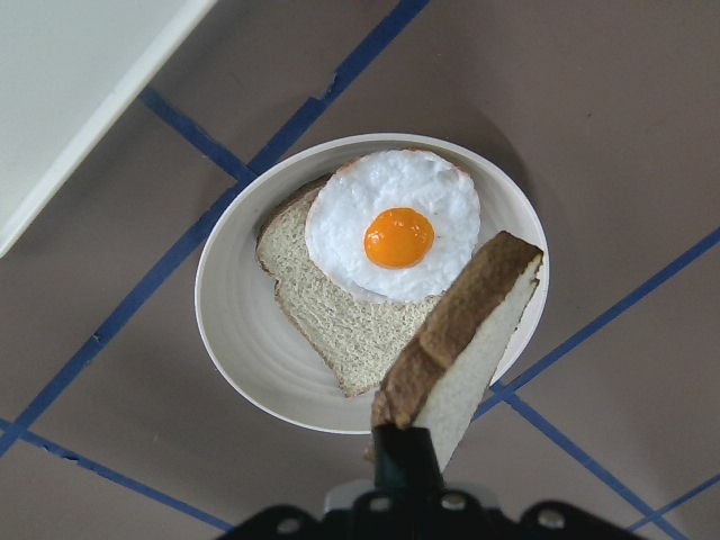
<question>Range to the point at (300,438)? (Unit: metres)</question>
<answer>0.376 m</answer>
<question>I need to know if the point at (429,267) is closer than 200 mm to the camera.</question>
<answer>no</answer>
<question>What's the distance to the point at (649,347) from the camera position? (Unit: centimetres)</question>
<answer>37.0 cm</answer>
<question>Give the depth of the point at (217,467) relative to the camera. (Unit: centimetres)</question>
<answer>38.1 cm</answer>
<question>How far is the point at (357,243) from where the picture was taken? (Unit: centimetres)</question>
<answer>26.9 cm</answer>
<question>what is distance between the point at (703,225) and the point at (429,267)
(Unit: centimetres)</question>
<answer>18.3 cm</answer>
